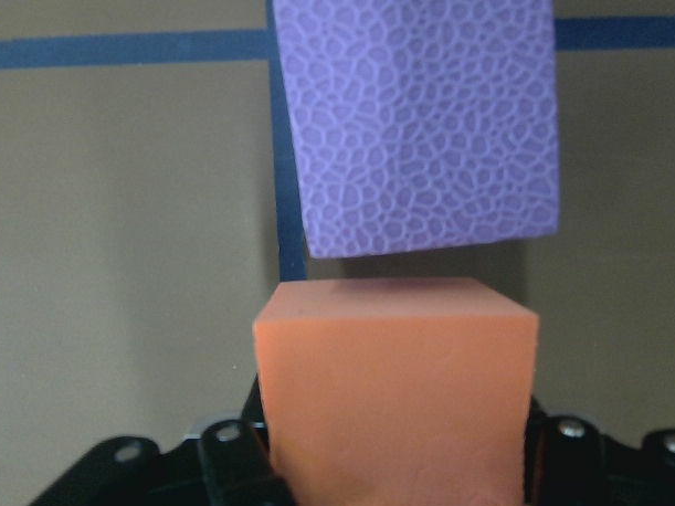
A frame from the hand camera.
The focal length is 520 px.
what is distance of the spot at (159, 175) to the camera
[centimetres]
roughly 18.5 centimetres
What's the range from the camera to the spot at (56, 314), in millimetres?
roughly 202 millimetres
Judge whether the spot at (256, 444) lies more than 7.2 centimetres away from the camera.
yes
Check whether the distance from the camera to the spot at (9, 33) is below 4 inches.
no
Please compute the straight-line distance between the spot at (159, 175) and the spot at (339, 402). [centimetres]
roughly 11.3 centimetres
